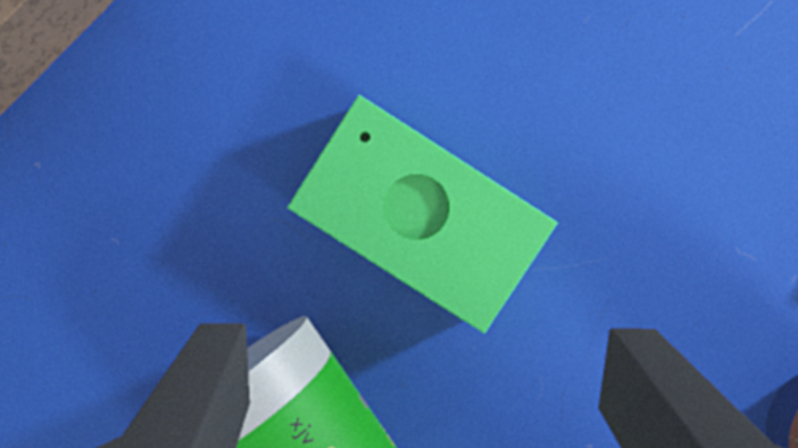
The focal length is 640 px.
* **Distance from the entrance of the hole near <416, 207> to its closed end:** 0.004 metres
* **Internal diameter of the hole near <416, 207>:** 0.024 metres
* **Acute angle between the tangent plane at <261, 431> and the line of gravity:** 71 deg
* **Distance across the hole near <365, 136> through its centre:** 0.004 metres
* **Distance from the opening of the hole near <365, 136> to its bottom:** 0.006 metres
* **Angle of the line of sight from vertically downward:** 4 deg
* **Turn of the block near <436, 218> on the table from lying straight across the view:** 33 deg
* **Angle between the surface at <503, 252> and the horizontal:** 0 deg
